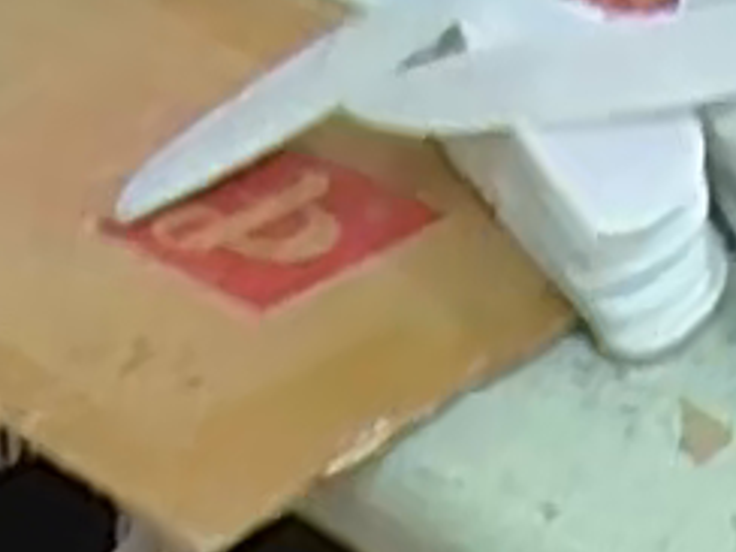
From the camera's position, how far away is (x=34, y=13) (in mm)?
971

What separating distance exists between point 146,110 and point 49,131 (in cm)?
4.4

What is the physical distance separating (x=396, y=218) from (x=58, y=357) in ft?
0.52

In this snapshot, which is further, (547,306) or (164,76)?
(164,76)

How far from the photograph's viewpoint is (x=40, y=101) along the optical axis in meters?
0.89

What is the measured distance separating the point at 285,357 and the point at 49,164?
195mm

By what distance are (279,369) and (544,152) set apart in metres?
0.13

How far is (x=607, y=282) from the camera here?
684mm

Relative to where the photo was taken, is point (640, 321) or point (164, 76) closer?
point (640, 321)

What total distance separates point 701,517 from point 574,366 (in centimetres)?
9.6

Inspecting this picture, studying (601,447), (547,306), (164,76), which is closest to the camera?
(601,447)

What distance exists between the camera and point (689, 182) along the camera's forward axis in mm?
718

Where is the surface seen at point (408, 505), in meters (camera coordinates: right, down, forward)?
(0.014, 0.076, 0.642)

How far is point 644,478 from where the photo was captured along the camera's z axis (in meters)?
0.64

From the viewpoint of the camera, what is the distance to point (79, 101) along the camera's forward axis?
0.89 metres

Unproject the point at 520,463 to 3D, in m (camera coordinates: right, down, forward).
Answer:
(0.051, 0.063, 0.647)

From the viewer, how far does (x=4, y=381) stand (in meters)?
0.68

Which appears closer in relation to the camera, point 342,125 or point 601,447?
point 601,447

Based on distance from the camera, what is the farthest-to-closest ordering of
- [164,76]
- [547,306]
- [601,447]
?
[164,76], [547,306], [601,447]

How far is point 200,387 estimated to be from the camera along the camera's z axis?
2.207 feet

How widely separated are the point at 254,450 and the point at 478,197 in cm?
18.7

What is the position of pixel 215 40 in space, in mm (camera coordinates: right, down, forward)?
(-72, -112, 935)

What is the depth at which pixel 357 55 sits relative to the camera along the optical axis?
85.2cm
